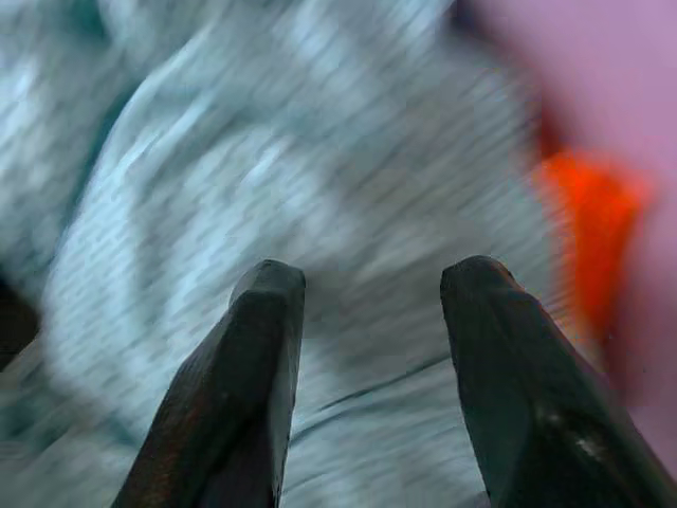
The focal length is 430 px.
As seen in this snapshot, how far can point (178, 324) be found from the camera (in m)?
0.11

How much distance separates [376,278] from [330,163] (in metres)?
0.03

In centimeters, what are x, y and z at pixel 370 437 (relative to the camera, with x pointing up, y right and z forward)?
(-5.3, 0.9, 11.9)

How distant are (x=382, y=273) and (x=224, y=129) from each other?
0.170 ft

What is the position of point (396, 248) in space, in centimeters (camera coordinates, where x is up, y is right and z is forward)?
(0.0, 1.4, 10.6)

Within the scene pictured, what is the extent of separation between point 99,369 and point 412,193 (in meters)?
0.10

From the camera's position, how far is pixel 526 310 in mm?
71

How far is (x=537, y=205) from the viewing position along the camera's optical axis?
0.407 ft

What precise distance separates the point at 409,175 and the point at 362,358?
0.05 m

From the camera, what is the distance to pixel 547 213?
0.13 metres

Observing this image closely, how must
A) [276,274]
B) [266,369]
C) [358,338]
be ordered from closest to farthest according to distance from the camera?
1. [266,369]
2. [276,274]
3. [358,338]

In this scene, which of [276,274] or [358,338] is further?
[358,338]

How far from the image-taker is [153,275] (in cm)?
11.1

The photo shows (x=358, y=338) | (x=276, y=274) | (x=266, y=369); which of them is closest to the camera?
(x=266, y=369)

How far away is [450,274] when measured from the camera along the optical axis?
0.09 m

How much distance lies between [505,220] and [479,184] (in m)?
0.01

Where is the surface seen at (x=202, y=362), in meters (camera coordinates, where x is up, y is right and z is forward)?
(-0.017, -0.020, 0.063)

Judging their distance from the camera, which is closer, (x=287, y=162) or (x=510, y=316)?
(x=510, y=316)

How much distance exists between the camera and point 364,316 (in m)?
0.11

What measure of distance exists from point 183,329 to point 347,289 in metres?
0.04

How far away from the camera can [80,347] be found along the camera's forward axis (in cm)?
12.2

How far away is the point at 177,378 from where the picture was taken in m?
0.06

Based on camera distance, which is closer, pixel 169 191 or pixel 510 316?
pixel 510 316
